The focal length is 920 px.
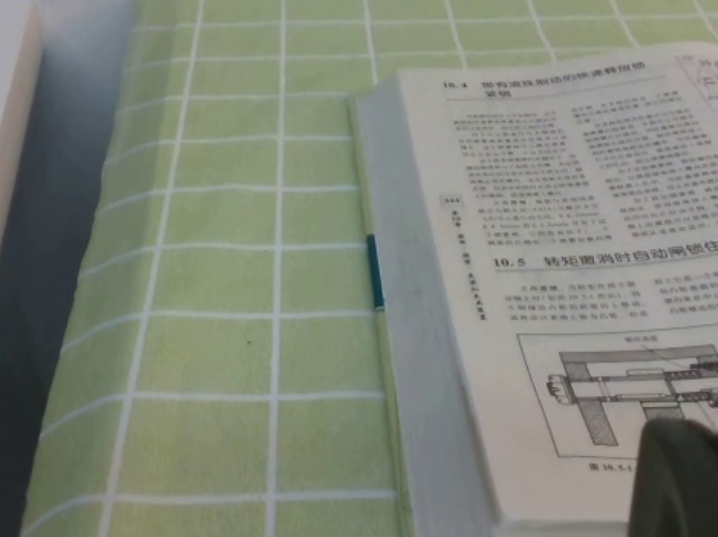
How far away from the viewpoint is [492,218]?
38.4 centimetres

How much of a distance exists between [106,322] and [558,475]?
18.5 centimetres

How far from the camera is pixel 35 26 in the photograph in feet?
1.857

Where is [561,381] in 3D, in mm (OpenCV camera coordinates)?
(67, 38, 309)

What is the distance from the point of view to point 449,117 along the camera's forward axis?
1.463ft

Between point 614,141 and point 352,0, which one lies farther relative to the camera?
point 352,0

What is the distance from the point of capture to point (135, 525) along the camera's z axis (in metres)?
0.291

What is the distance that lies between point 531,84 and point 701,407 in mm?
218

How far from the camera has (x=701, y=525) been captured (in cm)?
8.5

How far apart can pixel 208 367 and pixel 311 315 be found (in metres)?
0.046

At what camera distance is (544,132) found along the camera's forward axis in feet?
1.425

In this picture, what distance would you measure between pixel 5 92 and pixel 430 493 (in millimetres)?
333

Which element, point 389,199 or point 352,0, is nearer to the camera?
point 389,199

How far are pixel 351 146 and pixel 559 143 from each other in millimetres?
100

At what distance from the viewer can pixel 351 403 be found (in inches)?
12.98

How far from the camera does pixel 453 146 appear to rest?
0.427m

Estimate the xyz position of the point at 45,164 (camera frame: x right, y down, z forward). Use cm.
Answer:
(-22.1, -7.3, 64.9)

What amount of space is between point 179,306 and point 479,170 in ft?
0.477

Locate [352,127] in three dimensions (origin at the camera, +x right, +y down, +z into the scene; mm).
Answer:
(-3, -71, 466)

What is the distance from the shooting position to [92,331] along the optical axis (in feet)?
1.192

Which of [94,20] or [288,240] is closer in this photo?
[288,240]
